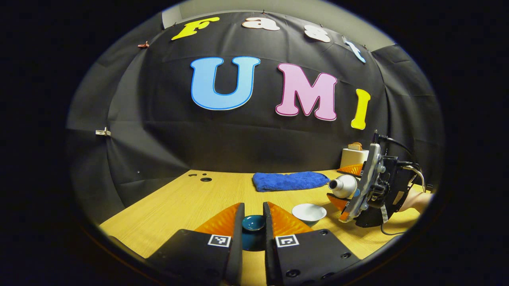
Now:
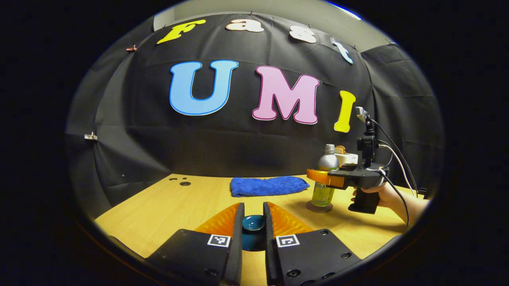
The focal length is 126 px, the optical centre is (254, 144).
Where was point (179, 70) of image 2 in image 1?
[200, 65]
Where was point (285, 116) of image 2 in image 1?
[307, 113]
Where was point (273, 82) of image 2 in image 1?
[295, 79]
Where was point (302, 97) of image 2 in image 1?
[322, 94]
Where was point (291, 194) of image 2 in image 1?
[313, 188]
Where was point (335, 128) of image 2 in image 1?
[352, 125]
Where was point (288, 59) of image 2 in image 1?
[307, 57]
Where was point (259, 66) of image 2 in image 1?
[280, 63]
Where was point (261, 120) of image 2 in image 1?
[284, 116]
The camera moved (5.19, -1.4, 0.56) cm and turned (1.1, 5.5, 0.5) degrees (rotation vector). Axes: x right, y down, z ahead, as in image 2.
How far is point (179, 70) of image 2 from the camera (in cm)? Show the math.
Match in image 1: (200, 65)
Lens distortion: too large to triangulate
Depth ≈ 41.7 cm
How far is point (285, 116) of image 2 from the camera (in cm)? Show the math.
Match in image 1: (307, 113)
Lens distortion: too large to triangulate
Depth ≈ 59.3 cm
